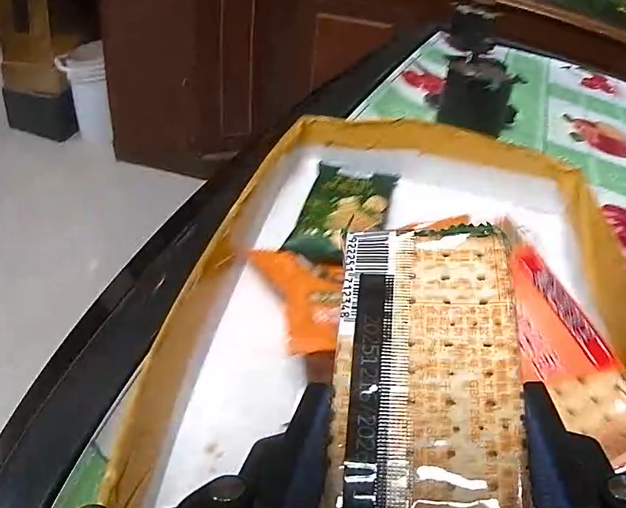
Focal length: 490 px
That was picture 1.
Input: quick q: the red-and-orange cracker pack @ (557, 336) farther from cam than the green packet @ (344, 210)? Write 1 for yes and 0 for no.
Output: 0
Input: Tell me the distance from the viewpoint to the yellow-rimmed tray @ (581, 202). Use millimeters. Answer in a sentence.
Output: It's 258 mm away.
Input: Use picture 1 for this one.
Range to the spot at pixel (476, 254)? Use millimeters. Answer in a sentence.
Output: That's 127 mm.
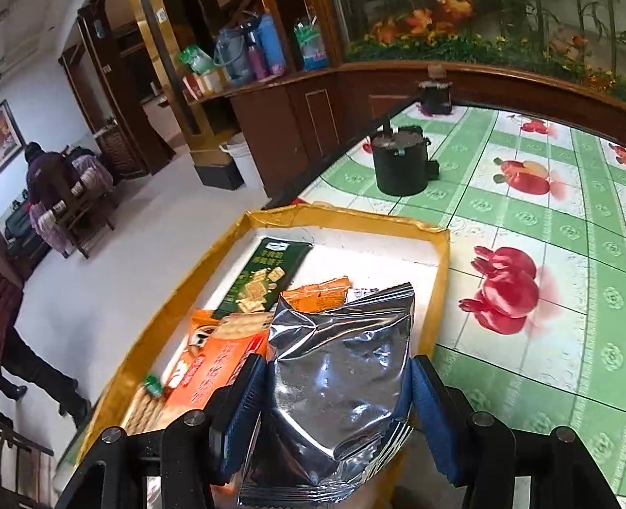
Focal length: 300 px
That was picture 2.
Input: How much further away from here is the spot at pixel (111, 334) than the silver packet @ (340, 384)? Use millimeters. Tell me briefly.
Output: 1314 mm.
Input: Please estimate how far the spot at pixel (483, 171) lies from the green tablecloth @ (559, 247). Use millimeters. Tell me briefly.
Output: Best guess: 142 mm.
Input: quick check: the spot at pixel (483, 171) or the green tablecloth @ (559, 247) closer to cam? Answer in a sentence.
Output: I'd say the green tablecloth @ (559, 247).
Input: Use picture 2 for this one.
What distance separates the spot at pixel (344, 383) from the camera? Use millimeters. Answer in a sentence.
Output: Its depth is about 104 mm.
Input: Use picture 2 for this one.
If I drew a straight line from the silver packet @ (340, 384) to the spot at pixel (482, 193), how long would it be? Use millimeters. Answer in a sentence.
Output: That's roughly 269 mm.
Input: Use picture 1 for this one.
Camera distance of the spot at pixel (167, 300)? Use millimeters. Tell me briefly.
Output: Roughly 228 mm.
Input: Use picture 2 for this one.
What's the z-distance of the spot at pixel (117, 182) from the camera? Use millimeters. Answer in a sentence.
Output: I'd say 3410 mm.
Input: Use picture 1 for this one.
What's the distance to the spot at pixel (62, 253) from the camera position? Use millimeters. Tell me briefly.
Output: 1353 mm from the camera.
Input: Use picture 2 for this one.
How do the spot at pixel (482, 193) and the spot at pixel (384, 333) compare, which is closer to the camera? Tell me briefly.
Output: The spot at pixel (384, 333), by the look of it.
